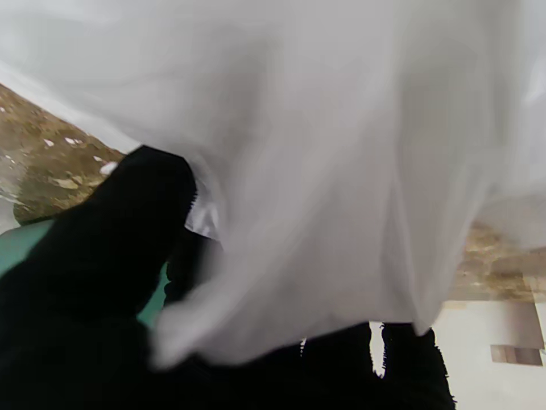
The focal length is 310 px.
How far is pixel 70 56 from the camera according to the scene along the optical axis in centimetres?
8.8

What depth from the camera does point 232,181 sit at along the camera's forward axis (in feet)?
0.353

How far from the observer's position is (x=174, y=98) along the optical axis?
0.096m

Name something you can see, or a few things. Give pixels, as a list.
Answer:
- white glove material (315, 171)

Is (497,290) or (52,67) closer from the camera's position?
(52,67)

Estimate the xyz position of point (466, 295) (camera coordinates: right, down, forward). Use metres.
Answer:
(0.211, 0.099, 0.352)

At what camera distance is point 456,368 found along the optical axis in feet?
1.283

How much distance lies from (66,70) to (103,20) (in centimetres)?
2.3

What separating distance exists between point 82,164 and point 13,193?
3.44 inches

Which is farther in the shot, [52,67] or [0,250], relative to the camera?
[0,250]

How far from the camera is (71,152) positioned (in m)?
0.150

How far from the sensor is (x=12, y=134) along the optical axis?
0.139 m

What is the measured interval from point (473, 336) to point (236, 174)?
0.430 metres

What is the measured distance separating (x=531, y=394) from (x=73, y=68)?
0.499 metres

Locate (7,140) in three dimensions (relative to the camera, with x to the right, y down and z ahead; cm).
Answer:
(-13.1, -3.2, 14.3)

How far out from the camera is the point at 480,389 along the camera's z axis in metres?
0.372

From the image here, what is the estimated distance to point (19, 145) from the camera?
147mm
